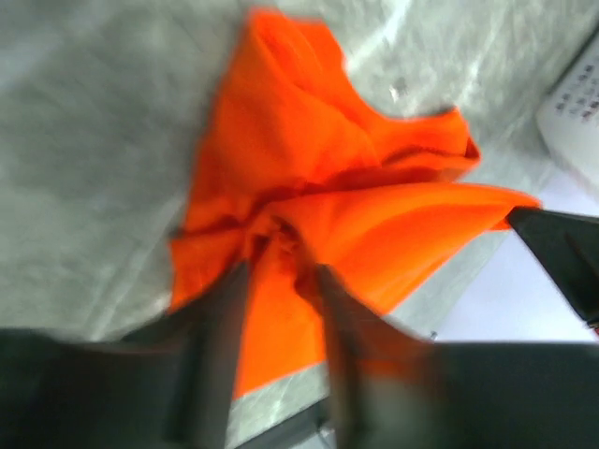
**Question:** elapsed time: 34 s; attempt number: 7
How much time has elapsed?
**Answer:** 34 seconds have elapsed.

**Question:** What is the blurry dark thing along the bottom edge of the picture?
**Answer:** The gripper's jaws

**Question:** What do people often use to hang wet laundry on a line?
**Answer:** Clothespins

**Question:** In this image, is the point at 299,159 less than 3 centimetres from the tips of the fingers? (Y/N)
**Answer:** N.

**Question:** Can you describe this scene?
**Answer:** A bright orange piece of fabric lies crumpled on a mottled grey surface. Blurry dark gripper jaws reach in from the bottom, and another dark pointed tip touches the fabric at the right. Part of a white object with small dark markings shows in the upper right corner.

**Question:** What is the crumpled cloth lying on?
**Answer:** The cloth is lying on a mottled grey surface.

